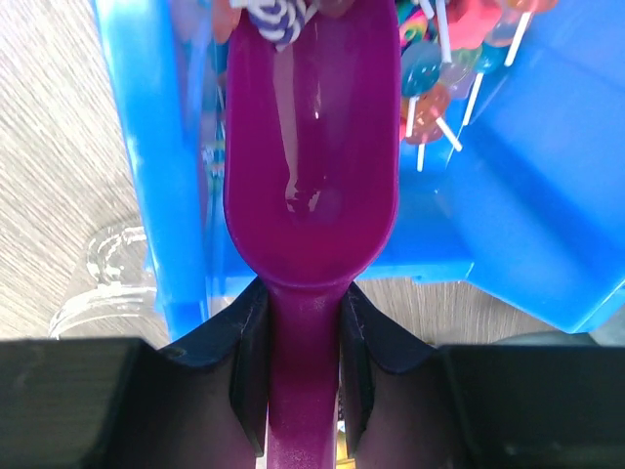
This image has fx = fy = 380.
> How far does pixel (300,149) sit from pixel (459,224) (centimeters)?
10.7 centimetres.
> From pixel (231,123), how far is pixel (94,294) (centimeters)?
11.3 centimetres.
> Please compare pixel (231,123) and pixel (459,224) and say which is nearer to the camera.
Pixel (231,123).
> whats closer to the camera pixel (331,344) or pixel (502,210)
Pixel (331,344).
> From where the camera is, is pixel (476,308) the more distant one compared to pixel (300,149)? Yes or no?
Yes.
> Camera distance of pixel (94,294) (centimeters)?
17.4 centimetres.
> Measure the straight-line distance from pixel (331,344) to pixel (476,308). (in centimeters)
26.8 centimetres.
